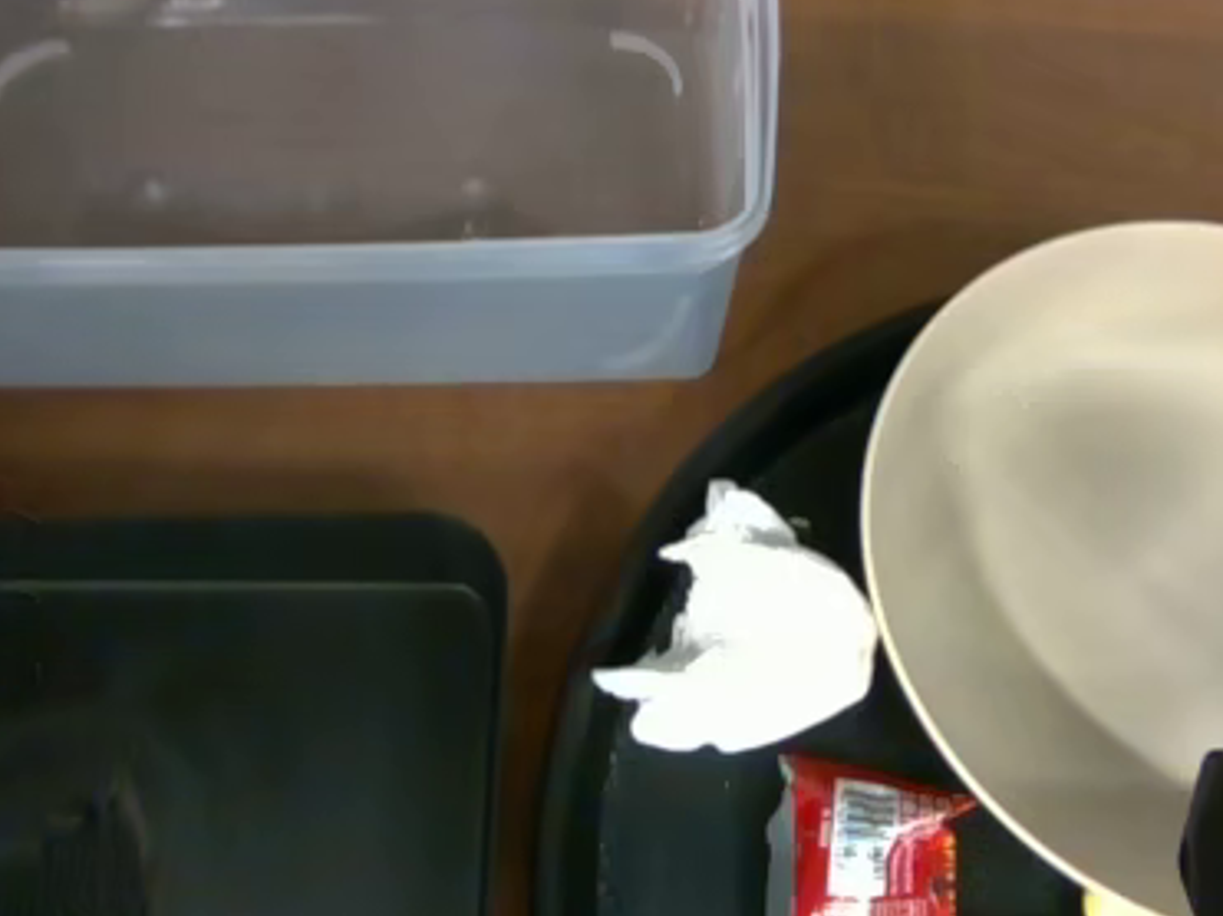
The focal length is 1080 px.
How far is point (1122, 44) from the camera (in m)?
0.428
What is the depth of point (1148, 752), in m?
0.312
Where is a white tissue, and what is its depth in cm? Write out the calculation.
Position in the image: (740, 634)
Opposite edges: (666, 749), (815, 552)
Apparent size = sqrt((815 - 666)^2 + (749 - 552)^2) = 247 px
Physical size ≈ 7.1 cm
Distance = focal length * physical size / apparent size = 1080 * 7.1 / 247 = 31.0 cm
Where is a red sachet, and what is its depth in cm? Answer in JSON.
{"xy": [871, 894], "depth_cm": 28.4}
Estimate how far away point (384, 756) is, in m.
0.311
